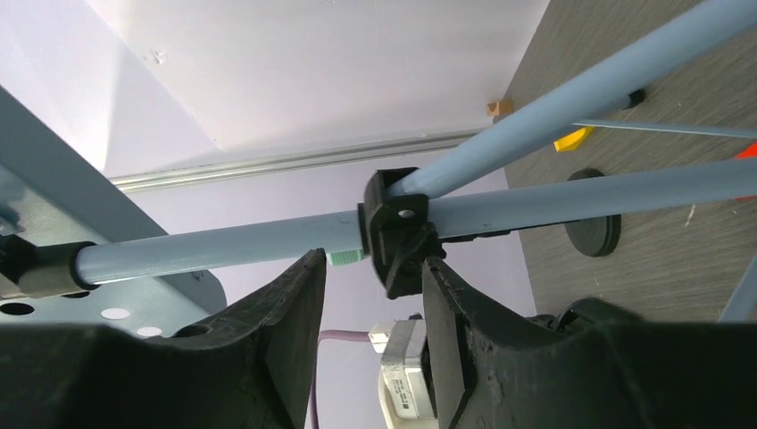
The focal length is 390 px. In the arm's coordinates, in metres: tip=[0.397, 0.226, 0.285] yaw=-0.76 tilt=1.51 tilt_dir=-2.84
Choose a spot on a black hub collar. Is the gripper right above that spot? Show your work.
Black hub collar: at (397, 224)
Where the gripper would land: right of the image
Gap right in the image ≈ -0.002 m
Gap up in the image ≈ -0.027 m
Image right, in the arm's axes = (cos(yaw), sin(yaw)) = (cos(-0.76), sin(-0.76)) = (0.725, -0.689)
Image up, in the arm's axes = (-sin(yaw), cos(yaw)) = (0.689, 0.725)
Move = gap right × image right + gap up × image up = -0.002 × (0.725, -0.689) + (-0.027) × (0.689, 0.725) = (-0.020, -0.018) m
New position = tip + move = (0.397, 0.226) + (-0.020, -0.018) = (0.377, 0.208) m
Length of the move = √((-0.020)² + (-0.018)²) = 0.027 m
Lined up (within 0.02 m)? 0.027 ≥ 0.02, so no
